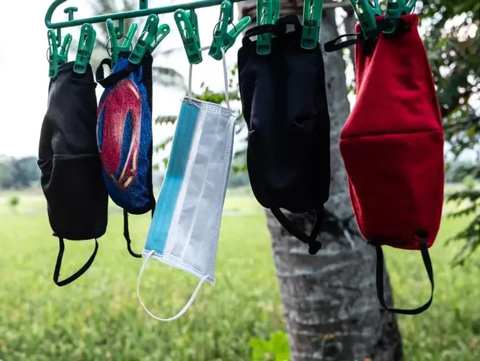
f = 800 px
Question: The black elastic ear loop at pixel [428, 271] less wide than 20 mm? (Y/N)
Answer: N

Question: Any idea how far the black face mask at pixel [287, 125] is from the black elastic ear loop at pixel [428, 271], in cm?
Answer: 17.8 cm

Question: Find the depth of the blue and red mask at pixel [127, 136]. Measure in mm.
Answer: 819 mm

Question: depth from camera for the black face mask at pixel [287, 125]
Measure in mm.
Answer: 730 mm

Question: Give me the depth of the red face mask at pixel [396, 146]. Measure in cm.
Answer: 69.3 cm

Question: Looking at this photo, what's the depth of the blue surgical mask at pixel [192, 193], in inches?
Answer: 31.7 in

